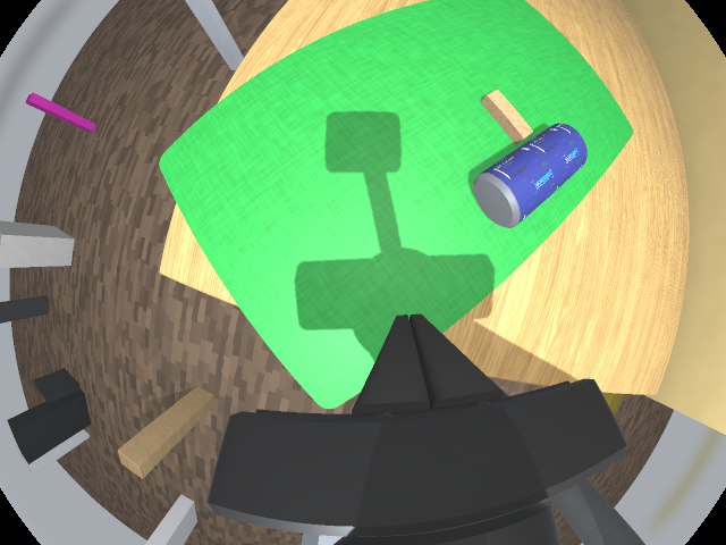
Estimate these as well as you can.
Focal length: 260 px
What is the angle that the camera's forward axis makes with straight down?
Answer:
2 degrees.
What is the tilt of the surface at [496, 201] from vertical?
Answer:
0 degrees.
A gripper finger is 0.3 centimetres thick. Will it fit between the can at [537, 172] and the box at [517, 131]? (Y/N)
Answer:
Y.
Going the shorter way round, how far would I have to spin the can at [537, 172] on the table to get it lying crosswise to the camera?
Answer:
35 degrees.
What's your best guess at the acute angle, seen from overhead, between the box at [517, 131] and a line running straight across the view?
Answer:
52 degrees.
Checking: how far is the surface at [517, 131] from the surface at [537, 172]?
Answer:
7.0 centimetres.
